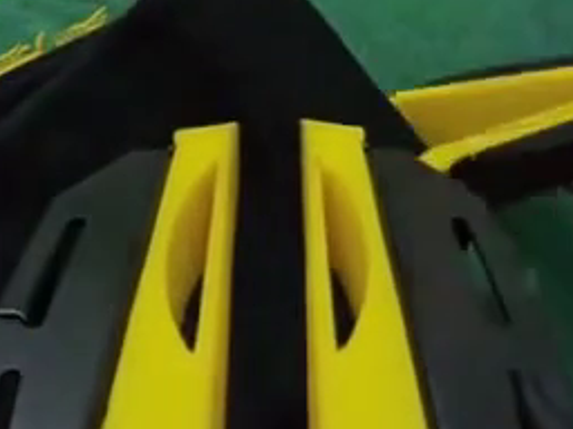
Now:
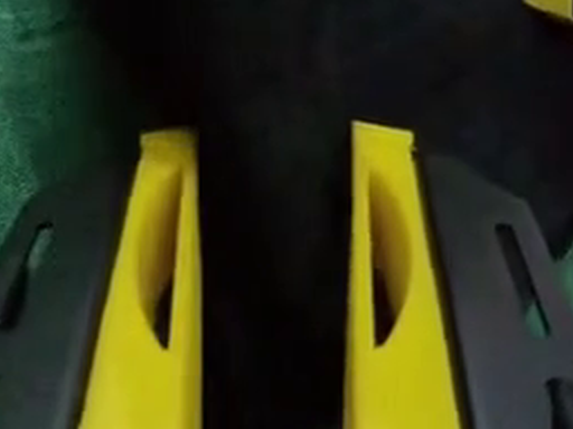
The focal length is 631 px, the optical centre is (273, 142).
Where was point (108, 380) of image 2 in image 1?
moved
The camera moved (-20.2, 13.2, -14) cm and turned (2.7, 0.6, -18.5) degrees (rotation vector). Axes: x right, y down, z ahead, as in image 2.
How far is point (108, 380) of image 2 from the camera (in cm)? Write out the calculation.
In image 1: it moved, so can't triangulate
Depth by eye ≈ 7.4 cm
